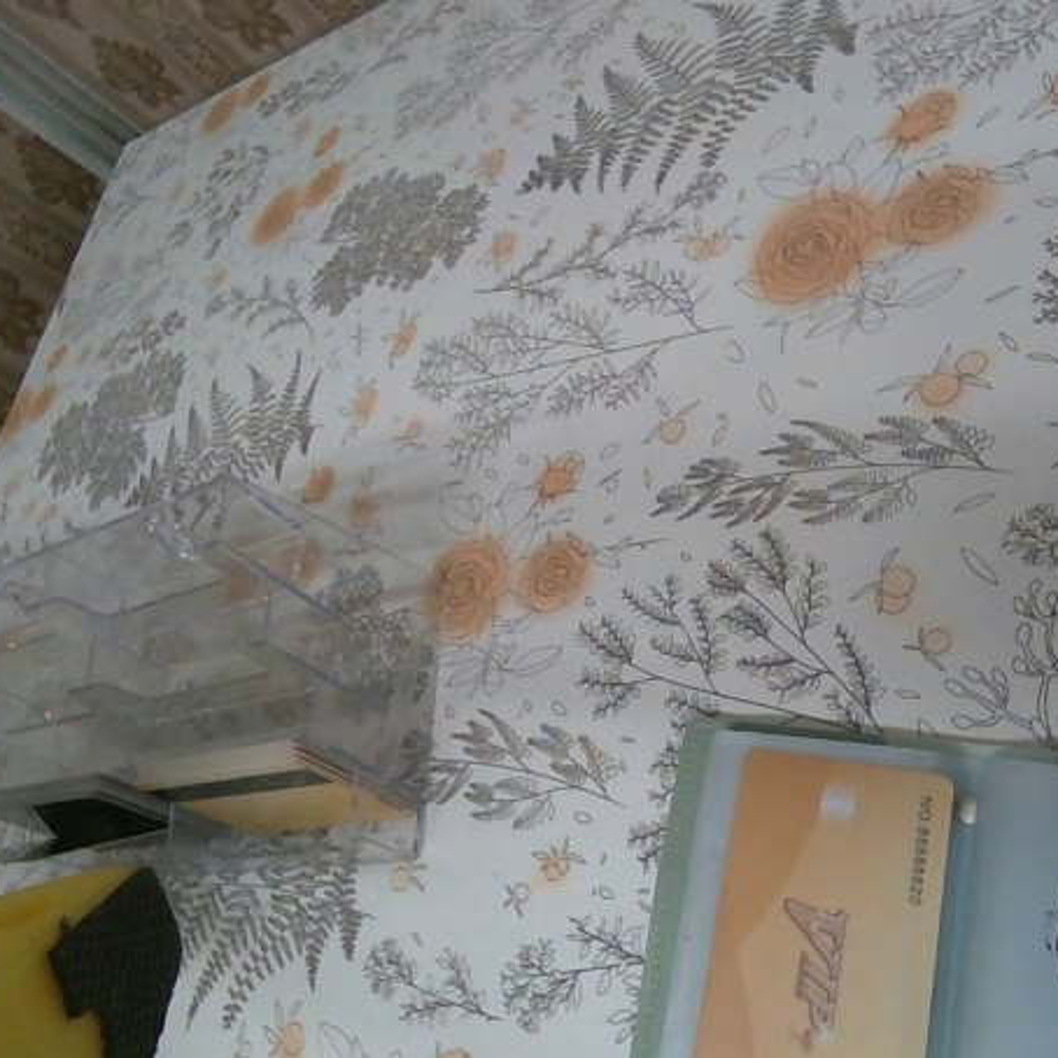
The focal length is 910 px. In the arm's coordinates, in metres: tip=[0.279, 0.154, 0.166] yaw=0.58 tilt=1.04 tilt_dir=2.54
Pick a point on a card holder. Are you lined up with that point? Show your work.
Card holder: pixel (1014, 933)
Going straight down, the gripper lands at: (969, 966)
Error right in the picture ≈ 0.011 m
Error up in the picture ≈ 0.007 m
Picture right, in the arm's axes = (cos(yaw), sin(yaw)) = (cos(0.58), sin(0.58)) = (0.836, 0.548)
Picture up, in the arm's axes = (-sin(yaw), cos(yaw)) = (-0.548, 0.836)
Move = error right × picture right + error up × picture up = 0.011 × (0.836, 0.548) + 0.007 × (-0.548, 0.836) = (0.005, 0.012) m
Goal = tip + move = (0.279, 0.154) + (0.005, 0.012) = (0.284, 0.166) m
Length of the move = √(0.005² + 0.012²) = 0.013 m
Lined up (within 0.02 m)? 0.013 < 0.02, so yes
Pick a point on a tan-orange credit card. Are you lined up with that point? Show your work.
Tan-orange credit card: pixel (826, 935)
Going straight down, the gripper lands at: (969, 966)
Error right in the picture ≈ -0.031 m
Error up in the picture ≈ 0.009 m
Picture right, in the arm's axes = (cos(yaw), sin(yaw)) = (cos(0.58), sin(0.58)) = (0.836, 0.548)
Picture up, in the arm's axes = (-sin(yaw), cos(yaw)) = (-0.548, 0.836)
Move = error right × picture right + error up × picture up = -0.031 × (0.836, 0.548) + 0.009 × (-0.548, 0.836) = (-0.031, -0.009) m
Goal = tip + move = (0.279, 0.154) + (-0.031, -0.009) = (0.248, 0.145) m
Length of the move = √((-0.031)² + (-0.009)²) = 0.032 m
Lined up (within 0.02 m)? 0.032 ≥ 0.02, so no
